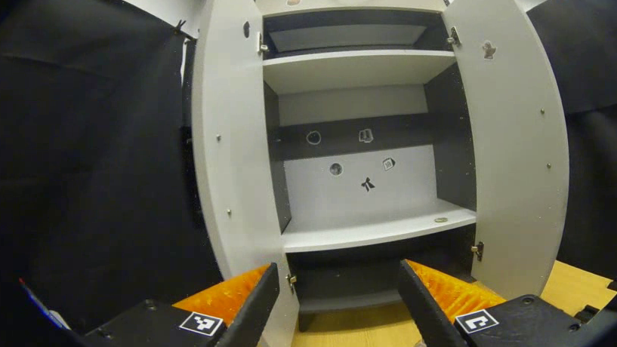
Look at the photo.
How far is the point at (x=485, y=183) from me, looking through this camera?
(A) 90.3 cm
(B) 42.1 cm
(B)
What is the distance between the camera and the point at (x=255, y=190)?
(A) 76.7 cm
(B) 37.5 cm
(B)
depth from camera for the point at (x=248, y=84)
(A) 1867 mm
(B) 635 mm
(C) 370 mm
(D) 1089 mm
(C)
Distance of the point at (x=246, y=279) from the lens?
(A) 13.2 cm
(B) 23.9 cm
(A)
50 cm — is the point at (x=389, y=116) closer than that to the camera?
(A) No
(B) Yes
(A)
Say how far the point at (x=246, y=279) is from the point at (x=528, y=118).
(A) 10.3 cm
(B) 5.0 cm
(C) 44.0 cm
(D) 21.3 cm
(C)
